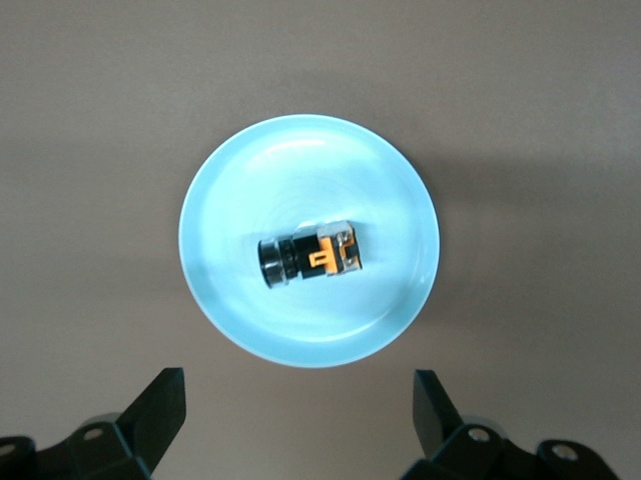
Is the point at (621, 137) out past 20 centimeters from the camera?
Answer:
yes
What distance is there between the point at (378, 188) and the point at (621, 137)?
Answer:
16 centimeters
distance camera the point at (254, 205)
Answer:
28 centimeters
